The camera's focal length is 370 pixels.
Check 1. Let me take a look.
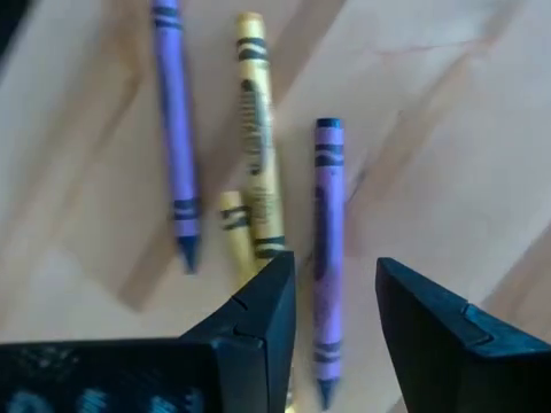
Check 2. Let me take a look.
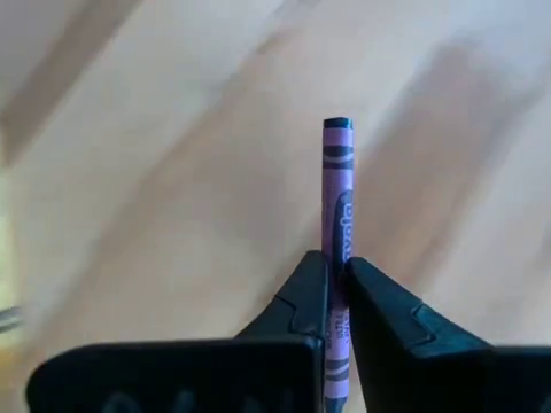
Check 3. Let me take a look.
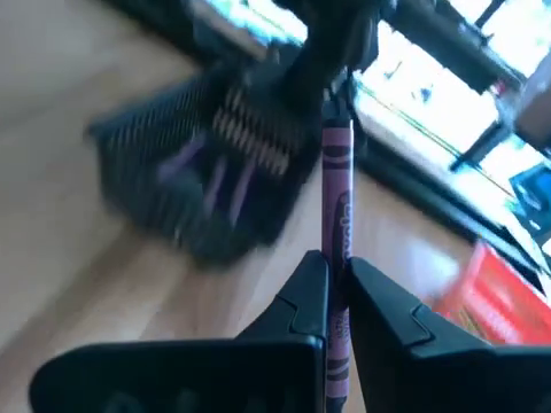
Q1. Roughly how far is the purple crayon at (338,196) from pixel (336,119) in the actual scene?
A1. roughly 20 mm

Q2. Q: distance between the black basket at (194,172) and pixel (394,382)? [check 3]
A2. roughly 243 mm

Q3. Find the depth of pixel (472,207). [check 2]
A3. roughly 125 mm

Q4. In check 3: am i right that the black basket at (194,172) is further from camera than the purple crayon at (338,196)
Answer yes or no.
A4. yes

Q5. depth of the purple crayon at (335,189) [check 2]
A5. roughly 100 mm

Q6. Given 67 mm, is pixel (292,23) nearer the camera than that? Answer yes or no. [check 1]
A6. no

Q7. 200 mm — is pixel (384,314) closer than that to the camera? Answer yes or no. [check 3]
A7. yes

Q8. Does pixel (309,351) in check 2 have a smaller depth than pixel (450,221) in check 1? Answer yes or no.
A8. yes

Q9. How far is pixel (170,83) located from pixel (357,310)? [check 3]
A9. roughly 330 mm

